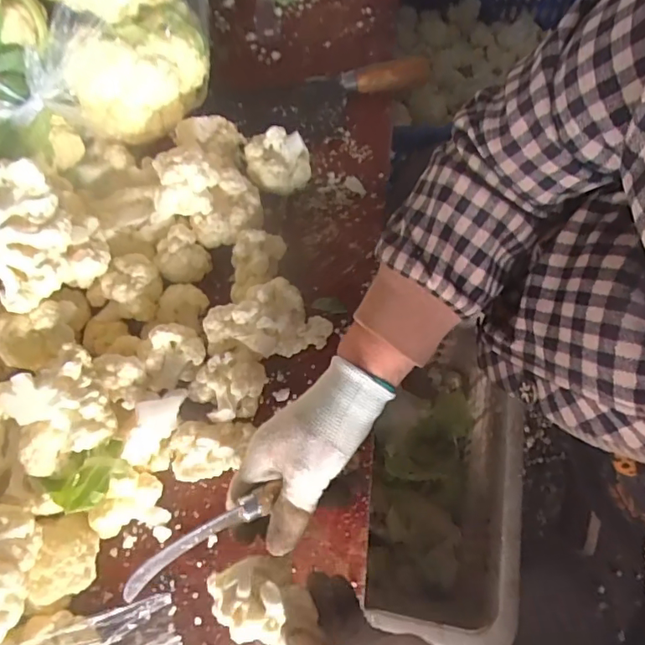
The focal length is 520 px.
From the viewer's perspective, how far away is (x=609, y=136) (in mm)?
267

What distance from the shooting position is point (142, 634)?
0.409 meters

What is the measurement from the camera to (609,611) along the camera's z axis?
704 millimetres

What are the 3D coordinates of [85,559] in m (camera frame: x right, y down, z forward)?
(-0.181, 0.181, 0.400)

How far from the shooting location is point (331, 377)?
0.368m

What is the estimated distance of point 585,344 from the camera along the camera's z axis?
290 millimetres

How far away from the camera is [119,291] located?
45.5 cm

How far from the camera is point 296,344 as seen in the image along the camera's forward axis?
1.574 feet

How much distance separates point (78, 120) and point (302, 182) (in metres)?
0.229

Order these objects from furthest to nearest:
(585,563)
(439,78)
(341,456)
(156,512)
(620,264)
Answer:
(439,78) > (585,563) > (156,512) > (341,456) > (620,264)

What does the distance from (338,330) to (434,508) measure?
0.351m

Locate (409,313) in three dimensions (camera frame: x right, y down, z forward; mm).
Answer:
(60, -6, 361)

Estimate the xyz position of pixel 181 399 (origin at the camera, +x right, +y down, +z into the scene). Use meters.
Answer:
(-0.116, 0.063, 0.430)

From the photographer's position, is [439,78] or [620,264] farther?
[439,78]

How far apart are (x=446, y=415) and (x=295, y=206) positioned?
403 mm

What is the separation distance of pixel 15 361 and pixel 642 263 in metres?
0.440

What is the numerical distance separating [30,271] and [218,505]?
0.242 meters

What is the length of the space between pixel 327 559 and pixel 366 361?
0.177 metres

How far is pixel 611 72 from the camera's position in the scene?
0.812ft

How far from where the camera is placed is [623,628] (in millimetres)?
700

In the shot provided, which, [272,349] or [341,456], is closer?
[341,456]

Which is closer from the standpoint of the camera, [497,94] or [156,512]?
[497,94]

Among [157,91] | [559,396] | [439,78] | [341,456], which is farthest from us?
[439,78]
